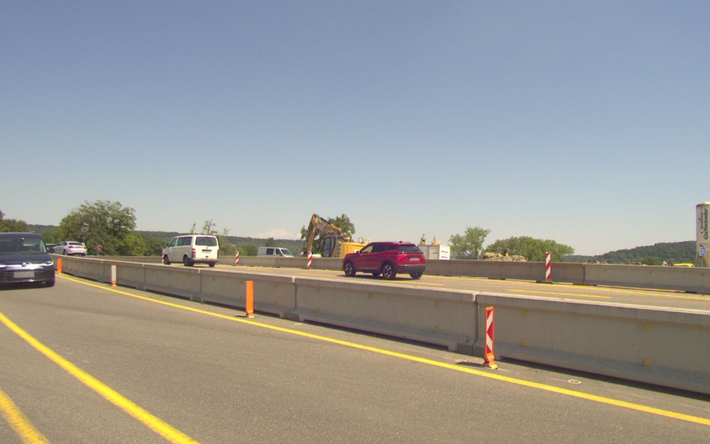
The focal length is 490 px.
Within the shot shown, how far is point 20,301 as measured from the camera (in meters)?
12.8

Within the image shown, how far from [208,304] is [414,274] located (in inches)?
351

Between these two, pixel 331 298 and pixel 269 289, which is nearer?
pixel 331 298

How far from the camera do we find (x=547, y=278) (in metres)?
18.7

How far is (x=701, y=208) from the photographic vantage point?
50.4 meters

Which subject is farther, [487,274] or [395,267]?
[487,274]

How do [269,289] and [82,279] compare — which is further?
[82,279]

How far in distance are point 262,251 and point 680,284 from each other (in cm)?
5072

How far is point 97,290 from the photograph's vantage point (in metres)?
15.6

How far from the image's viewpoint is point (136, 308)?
11.1 m

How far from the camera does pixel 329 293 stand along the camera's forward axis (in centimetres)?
845

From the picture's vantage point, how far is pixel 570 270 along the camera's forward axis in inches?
711

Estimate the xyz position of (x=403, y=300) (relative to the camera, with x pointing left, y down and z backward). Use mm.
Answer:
(-727, 1132, -7185)

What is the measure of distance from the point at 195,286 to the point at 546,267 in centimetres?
1280

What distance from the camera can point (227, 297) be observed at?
1110cm

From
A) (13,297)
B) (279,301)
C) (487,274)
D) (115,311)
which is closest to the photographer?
(279,301)

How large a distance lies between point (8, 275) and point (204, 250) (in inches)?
510

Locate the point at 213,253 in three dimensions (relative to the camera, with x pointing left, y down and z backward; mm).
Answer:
(8527, 1868, -29615)

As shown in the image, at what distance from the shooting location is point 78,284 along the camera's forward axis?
18152mm

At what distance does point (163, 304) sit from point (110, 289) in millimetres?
5322

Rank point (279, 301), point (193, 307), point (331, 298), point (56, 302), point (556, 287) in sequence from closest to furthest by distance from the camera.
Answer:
1. point (331, 298)
2. point (279, 301)
3. point (193, 307)
4. point (56, 302)
5. point (556, 287)

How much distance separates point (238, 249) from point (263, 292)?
3177 centimetres

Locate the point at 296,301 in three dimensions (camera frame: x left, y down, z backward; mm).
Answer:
(1091, 1453, -9147)
